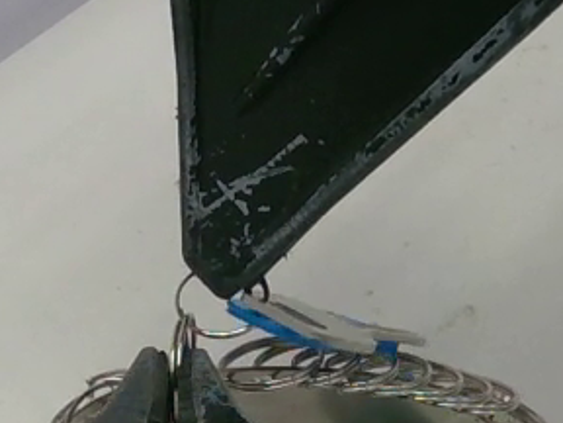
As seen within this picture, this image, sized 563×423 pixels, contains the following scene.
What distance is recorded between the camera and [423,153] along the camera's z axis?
36.7cm

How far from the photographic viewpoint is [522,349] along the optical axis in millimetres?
273

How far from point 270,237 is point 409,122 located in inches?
1.27

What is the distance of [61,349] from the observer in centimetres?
33.9

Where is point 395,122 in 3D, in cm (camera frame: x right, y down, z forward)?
(1.7, -1.3, 12.3)

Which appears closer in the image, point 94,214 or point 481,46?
point 481,46

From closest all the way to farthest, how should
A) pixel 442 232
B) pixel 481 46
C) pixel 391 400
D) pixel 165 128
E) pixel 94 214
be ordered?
pixel 481 46 < pixel 391 400 < pixel 442 232 < pixel 94 214 < pixel 165 128

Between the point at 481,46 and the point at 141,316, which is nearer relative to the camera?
the point at 481,46

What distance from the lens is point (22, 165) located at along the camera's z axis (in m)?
0.476

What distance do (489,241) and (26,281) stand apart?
227mm

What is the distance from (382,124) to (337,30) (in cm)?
1.6

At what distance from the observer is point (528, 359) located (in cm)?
27.0

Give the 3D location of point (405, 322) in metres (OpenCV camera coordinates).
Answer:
(0.046, 0.042, 0.296)

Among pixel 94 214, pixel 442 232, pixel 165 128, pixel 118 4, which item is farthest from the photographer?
pixel 118 4

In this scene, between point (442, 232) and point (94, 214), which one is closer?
point (442, 232)

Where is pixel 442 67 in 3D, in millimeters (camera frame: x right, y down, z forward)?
(23, -21, 117)

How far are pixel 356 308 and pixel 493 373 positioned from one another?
0.198 ft

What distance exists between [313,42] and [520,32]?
31 mm

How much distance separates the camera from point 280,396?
15.0cm

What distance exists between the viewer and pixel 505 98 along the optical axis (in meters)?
0.378

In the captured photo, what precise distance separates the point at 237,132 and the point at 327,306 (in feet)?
0.616

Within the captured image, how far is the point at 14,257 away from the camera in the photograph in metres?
0.404

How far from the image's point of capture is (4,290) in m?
0.384
